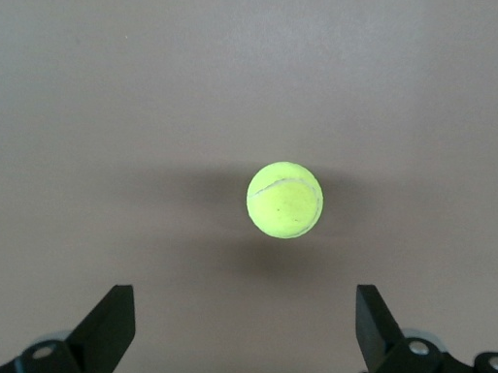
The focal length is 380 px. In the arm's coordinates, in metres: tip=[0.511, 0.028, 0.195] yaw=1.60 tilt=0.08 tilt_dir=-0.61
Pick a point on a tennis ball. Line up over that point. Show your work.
Tennis ball: pixel (283, 200)
Where the gripper would land: (265, 198)
Error right in the picture ≈ 0.015 m
Error up in the picture ≈ 0.000 m
Picture right, in the arm's axes = (cos(yaw), sin(yaw)) = (cos(1.60), sin(1.60)) = (-0.029, 1.000)
Picture up, in the arm's axes = (-sin(yaw), cos(yaw)) = (-1.000, -0.029)
Move = error right × picture right + error up × picture up = 0.015 × (-0.029, 1.000) + 0.000 × (-1.000, -0.029) = (0.000, 0.015) m
Goal = tip + move = (0.511, 0.028) + (0.000, 0.015) = (0.511, 0.043) m
Distance to move = √(0.000² + 0.015²) = 0.015 m
Lined up already (within 0.02 m)? 0.015 < 0.02, so yes
